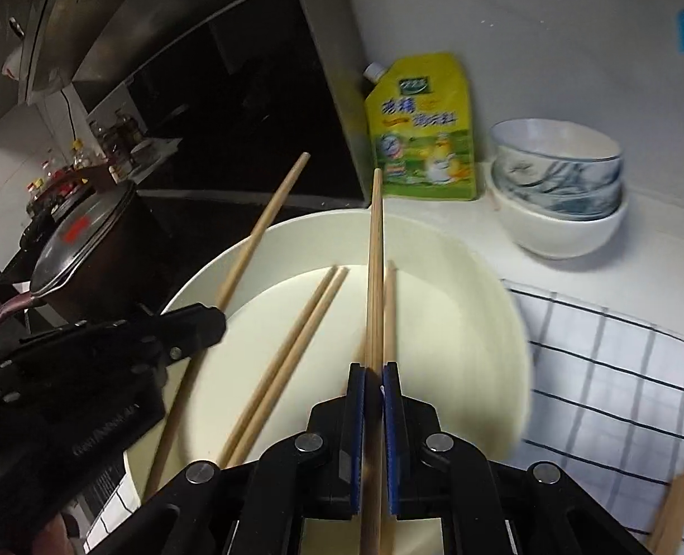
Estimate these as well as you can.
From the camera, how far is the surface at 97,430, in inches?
2.6 in.
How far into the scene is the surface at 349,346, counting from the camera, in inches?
The surface at 349,346 sits about 10.4 in away.
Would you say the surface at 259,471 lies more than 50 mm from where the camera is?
Yep.
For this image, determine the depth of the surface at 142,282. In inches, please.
Roughly 13.7 in from the viewpoint.
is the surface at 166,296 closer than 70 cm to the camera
Yep.
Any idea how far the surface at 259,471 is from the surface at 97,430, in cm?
Estimated: 4.7 cm.
